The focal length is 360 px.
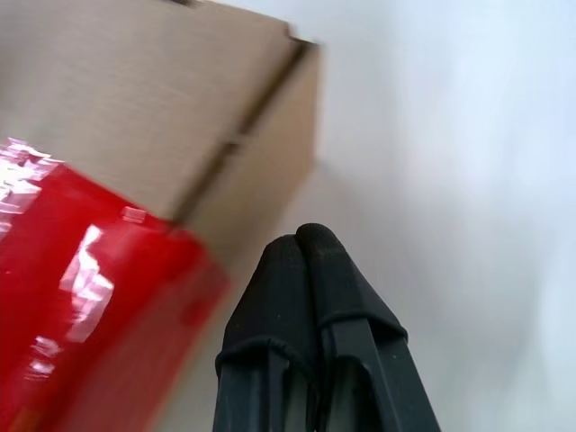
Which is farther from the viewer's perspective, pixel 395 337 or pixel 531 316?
pixel 531 316

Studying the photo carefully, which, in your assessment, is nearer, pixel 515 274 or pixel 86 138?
pixel 86 138

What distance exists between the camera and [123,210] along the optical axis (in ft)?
0.23

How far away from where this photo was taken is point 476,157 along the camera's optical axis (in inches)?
5.19

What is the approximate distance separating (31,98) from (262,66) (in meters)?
0.06

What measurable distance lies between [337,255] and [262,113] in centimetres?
3.4

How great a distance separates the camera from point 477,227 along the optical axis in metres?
0.12

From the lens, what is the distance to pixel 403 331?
0.06 m

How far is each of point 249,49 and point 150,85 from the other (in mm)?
24

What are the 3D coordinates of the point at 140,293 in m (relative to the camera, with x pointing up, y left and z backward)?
(-0.016, 0.027, -0.069)

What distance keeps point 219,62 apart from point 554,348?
12.4cm

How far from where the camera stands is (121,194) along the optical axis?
0.07 metres

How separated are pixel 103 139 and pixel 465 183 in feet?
0.39

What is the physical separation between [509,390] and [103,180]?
0.404ft

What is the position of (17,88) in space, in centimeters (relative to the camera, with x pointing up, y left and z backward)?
(3.1, 6.5, -8.7)

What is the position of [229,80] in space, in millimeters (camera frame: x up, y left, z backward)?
(28, 11, -76)

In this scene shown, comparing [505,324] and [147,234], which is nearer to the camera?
[147,234]

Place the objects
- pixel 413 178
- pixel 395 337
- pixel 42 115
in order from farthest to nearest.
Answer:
pixel 413 178 > pixel 42 115 > pixel 395 337

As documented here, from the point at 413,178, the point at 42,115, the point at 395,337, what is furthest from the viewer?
the point at 413,178

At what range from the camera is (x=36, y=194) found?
0.08 m

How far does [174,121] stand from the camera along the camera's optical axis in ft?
0.25

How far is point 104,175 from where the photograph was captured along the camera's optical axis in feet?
0.25

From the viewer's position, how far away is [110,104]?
0.08 meters
